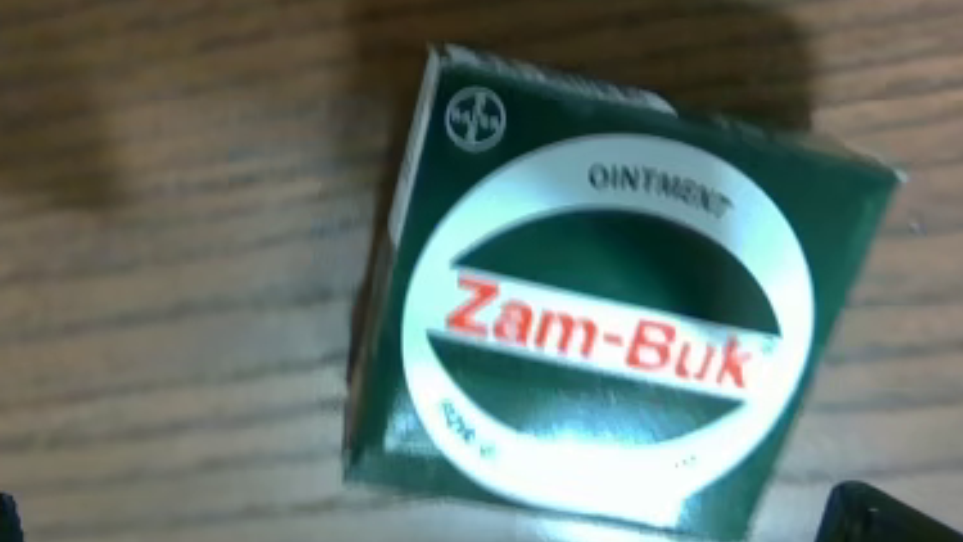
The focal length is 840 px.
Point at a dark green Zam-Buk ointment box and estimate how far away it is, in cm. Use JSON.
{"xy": [617, 260], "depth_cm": 10.9}
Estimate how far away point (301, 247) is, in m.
0.14
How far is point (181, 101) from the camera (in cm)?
13.1
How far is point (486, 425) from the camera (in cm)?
11.7
